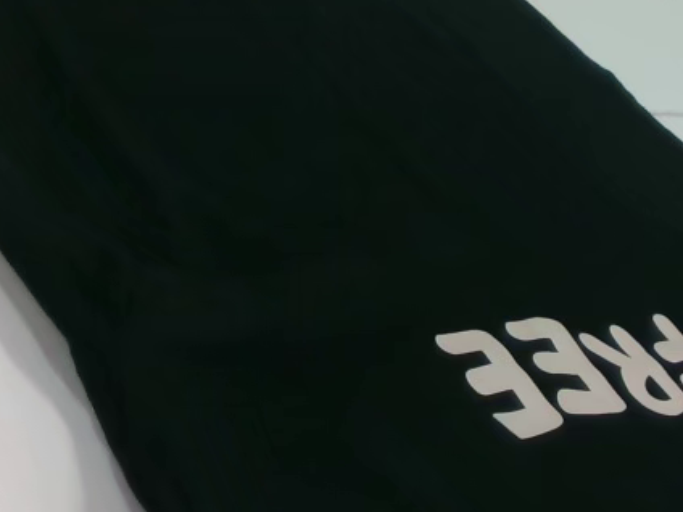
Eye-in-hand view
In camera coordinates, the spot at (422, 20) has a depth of 649mm.
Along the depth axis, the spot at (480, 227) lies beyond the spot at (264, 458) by 166mm.
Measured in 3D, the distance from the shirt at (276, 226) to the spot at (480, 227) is 112mm.
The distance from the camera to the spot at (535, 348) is 399mm.
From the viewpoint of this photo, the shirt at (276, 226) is 394mm away.
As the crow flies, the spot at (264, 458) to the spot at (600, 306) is 212mm.
